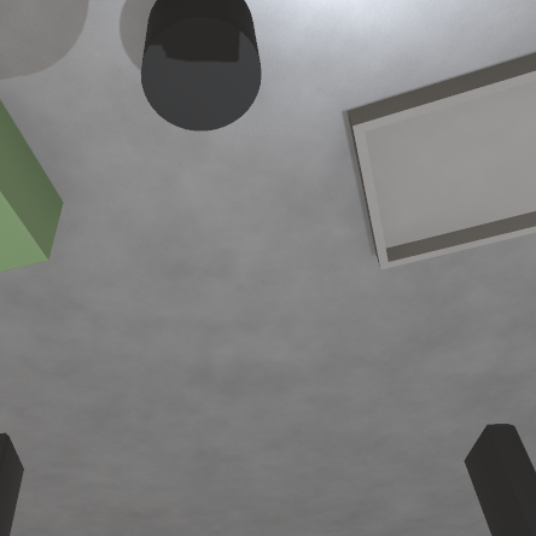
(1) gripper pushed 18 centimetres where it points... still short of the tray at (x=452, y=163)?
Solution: Yes
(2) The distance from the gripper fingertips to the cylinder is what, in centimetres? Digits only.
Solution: 18.2
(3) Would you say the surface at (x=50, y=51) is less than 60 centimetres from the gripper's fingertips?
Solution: Yes
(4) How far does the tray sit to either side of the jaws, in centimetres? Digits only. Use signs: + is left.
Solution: -14.4
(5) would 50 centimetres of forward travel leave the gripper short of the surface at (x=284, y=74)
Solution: No
